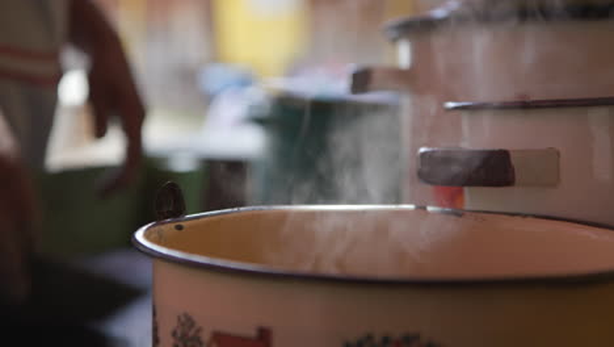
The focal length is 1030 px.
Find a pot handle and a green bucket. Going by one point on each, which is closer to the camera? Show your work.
Pot handle: at (488, 167), depth ≈ 100.9 cm
Green bucket: at (328, 151), depth ≈ 165.5 cm
Comparison: 100.9 < 165.5
Answer: pot handle
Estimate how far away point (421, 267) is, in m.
1.051
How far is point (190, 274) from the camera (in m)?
0.860
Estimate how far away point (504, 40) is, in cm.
105.6
